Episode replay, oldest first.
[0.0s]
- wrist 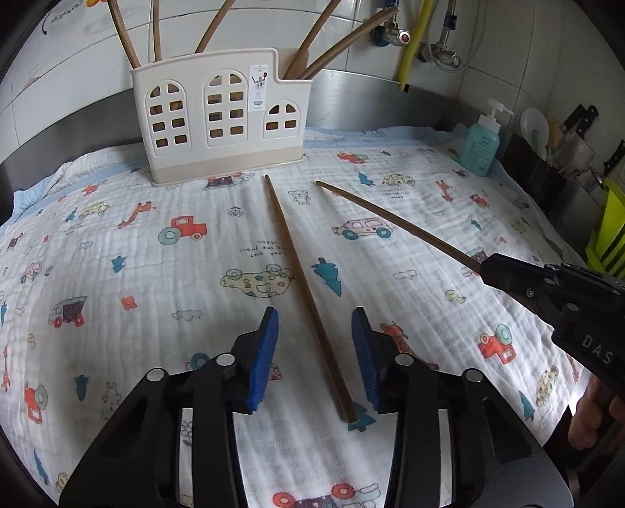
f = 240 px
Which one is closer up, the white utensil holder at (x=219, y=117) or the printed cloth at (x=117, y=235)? the printed cloth
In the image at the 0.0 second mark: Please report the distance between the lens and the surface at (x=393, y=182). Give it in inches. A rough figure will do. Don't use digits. eleven inches
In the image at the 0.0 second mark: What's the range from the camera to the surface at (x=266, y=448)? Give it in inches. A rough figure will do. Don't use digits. four inches
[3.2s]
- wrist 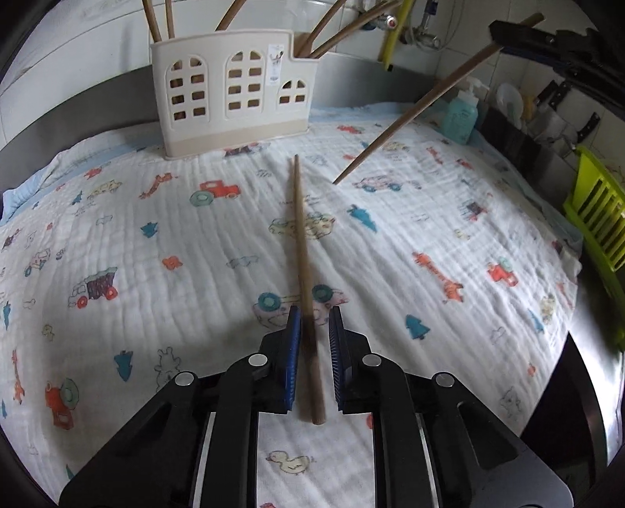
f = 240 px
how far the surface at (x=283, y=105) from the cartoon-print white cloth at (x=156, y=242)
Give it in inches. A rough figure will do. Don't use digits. eight inches
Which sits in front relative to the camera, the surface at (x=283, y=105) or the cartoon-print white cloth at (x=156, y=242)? the cartoon-print white cloth at (x=156, y=242)
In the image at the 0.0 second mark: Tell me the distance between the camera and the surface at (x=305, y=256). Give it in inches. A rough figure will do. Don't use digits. seven inches
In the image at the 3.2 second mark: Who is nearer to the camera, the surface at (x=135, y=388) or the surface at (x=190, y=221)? the surface at (x=135, y=388)
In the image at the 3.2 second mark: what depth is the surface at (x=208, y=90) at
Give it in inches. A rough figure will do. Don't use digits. seven inches
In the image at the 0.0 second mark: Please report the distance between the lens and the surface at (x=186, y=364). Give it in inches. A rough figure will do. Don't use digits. five inches
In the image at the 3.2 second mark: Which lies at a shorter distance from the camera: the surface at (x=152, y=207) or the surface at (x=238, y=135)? the surface at (x=152, y=207)
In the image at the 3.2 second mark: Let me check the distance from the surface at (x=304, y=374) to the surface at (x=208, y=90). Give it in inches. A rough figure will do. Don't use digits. ten inches
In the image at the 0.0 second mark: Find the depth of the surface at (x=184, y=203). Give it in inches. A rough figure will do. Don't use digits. eight inches
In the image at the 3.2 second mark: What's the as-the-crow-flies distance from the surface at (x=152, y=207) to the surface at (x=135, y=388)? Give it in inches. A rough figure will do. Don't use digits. six inches
